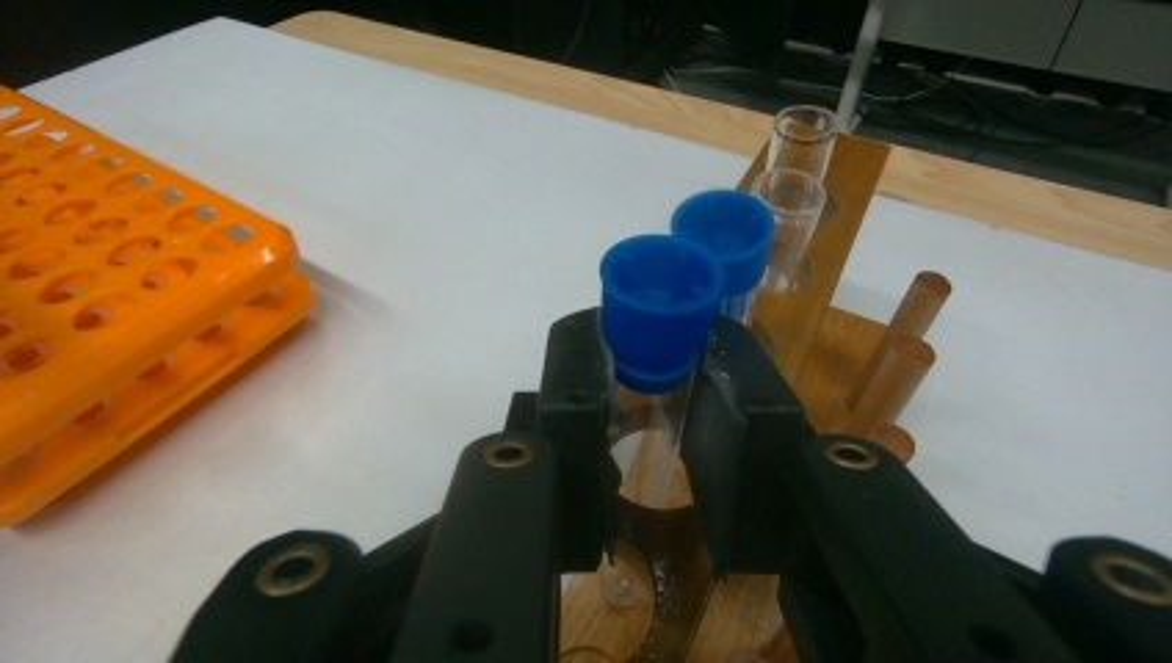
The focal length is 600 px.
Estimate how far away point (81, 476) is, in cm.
18.7
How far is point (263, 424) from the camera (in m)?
0.218
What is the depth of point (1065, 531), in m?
0.185
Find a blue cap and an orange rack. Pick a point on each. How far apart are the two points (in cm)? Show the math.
Blue cap: pixel (722, 216), depth ≈ 8.2 cm
Orange rack: pixel (156, 285), depth ≈ 20.7 cm
Gap in the image plane ≈ 16.8 cm
Depth gap = 20.7 − 8.2 = 12.5 cm
Straight-line distance = √(gap in the image plane² + depth gap²) = √(16.8² + 12.5²) = 20.9 cm
